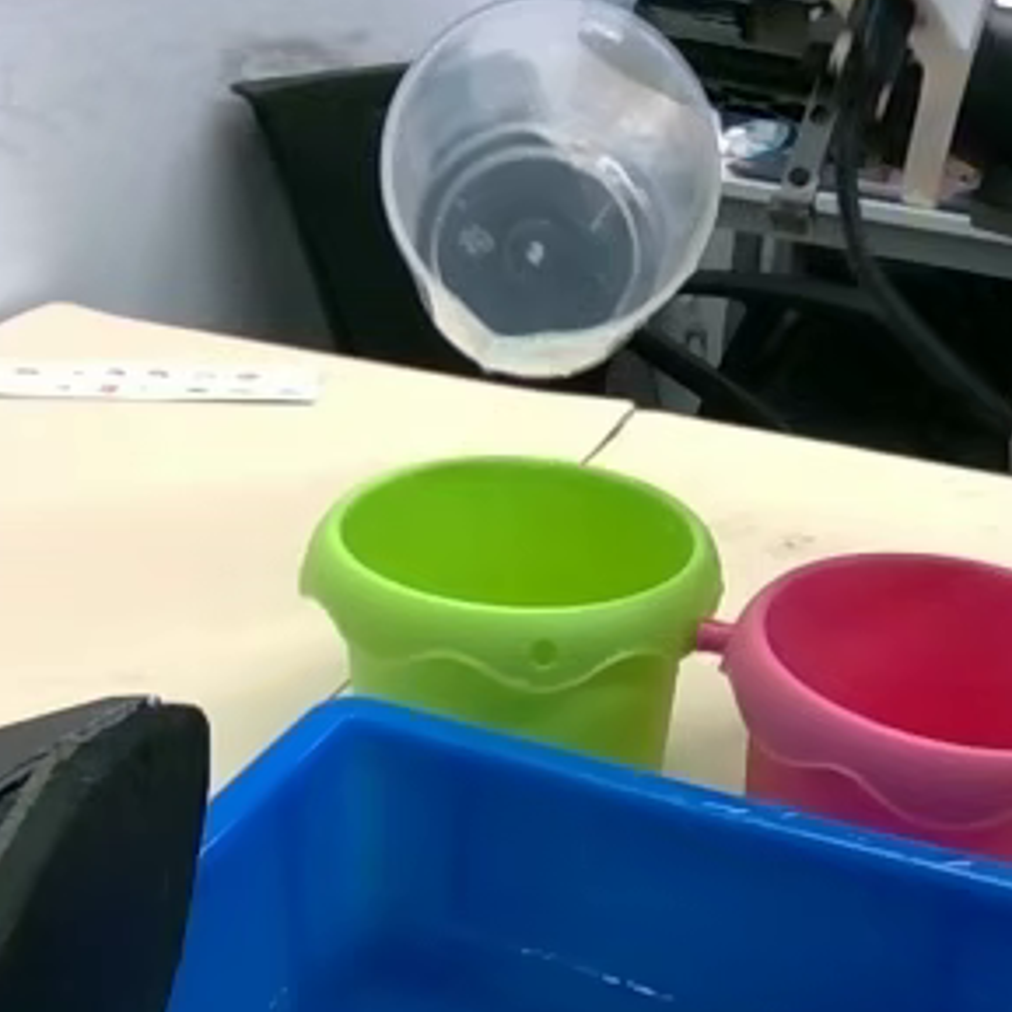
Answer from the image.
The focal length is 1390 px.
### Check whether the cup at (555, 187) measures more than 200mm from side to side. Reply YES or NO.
NO

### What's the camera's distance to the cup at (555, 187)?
14.8in

